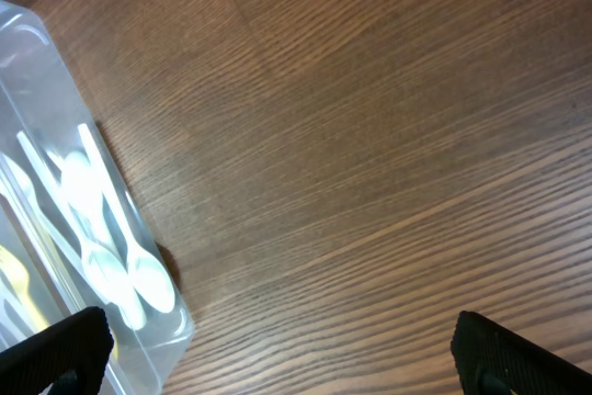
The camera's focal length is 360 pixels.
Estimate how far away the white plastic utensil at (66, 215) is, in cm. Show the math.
Actual size: about 18.2 cm
Edge pixels: (24, 151), (141, 327)
Size in the image = sqrt((141 - 24)^2 + (327 - 151)^2) = 211 px
Distance from the camera = focal length * actual size / size in the image = 360 * 18.2 / 211 = 31.1 cm
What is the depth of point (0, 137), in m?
0.30
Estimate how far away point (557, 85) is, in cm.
20.2
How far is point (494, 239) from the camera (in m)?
0.23
